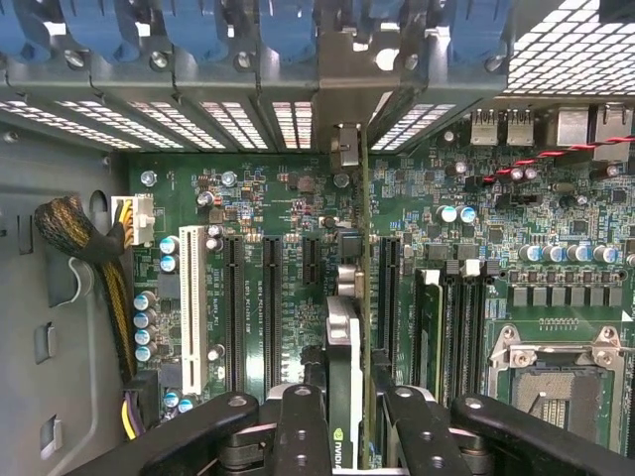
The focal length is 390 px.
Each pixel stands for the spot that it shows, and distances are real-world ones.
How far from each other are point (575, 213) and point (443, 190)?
0.07 meters

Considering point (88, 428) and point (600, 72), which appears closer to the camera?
point (600, 72)

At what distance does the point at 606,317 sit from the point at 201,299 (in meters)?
0.22

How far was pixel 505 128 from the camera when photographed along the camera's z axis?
0.19 meters

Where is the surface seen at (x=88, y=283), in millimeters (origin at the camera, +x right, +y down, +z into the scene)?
(-98, 17, 166)

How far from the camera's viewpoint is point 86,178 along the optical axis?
176 millimetres

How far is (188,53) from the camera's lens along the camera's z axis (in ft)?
0.30

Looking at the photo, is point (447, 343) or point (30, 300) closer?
point (30, 300)

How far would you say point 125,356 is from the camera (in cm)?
20.3

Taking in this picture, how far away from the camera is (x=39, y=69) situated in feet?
0.30

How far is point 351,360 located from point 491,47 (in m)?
0.10

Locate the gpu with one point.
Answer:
(343, 377)

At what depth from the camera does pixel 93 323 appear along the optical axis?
18.3 cm

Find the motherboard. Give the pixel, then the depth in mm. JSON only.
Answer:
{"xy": [289, 213], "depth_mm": 206}

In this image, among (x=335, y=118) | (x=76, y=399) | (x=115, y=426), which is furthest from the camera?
(x=115, y=426)

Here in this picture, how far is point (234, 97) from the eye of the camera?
0.345ft

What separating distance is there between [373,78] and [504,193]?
137 millimetres

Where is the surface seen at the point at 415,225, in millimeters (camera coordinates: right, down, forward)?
(52, -9, 207)

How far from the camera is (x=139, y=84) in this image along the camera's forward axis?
0.10 metres
